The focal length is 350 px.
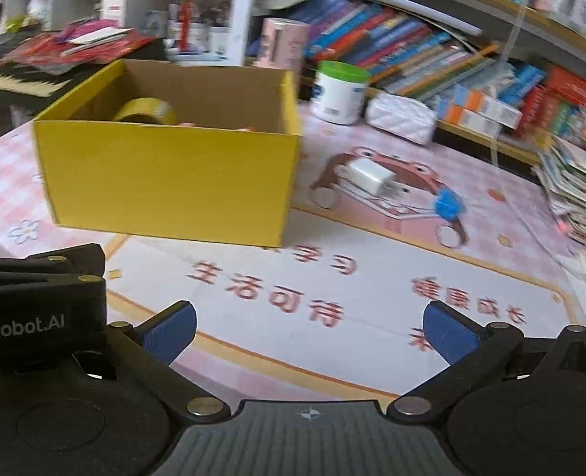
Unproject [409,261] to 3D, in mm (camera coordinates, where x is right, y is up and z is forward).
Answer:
(123, -26, 361)

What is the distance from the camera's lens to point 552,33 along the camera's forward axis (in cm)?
48.9

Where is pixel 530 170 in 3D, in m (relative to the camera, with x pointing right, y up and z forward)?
(0.509, 0.139, 0.624)

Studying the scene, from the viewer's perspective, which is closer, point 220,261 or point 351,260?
point 220,261

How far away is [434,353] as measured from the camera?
0.898 feet

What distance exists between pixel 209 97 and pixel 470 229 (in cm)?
39.4

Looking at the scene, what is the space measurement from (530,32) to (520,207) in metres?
0.468

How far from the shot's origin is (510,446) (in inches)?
1.64

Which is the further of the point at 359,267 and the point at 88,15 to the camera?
the point at 88,15

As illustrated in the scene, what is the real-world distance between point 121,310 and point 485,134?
71.0cm

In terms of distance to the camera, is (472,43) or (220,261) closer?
(220,261)

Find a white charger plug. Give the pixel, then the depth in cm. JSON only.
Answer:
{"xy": [375, 179], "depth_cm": 43.2}

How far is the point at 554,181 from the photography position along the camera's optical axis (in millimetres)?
451

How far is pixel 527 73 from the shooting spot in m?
0.575

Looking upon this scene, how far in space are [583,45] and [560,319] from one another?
21.17 inches

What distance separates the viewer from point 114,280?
0.278 metres

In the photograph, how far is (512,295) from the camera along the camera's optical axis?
341 millimetres

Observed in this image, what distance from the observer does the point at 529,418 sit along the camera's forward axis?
47 mm
